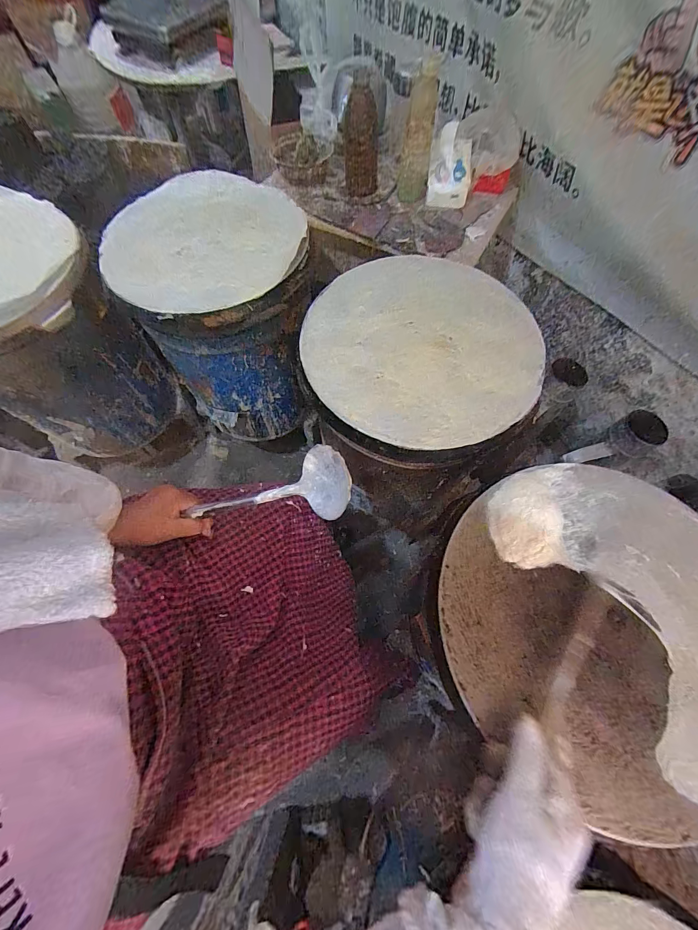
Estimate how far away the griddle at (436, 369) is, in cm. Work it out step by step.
Edges: (298, 352), (545, 352)
Physical size ~ 40.6 cm
Apparent size = 545 - 298 = 247 px
Focal length ~ 350 px
Depth = focal length * physical size / apparent size = 350 * 40.6 / 247 = 57.5 cm
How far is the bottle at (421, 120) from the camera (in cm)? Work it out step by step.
Edges: (429, 54), (408, 204)
Physical size ~ 30.8 cm
Apparent size = sqrt((429 - 408)**2 + (204 - 54)**2) = 151 px
Depth = focal length * physical size / apparent size = 350 * 30.8 / 151 = 71.4 cm
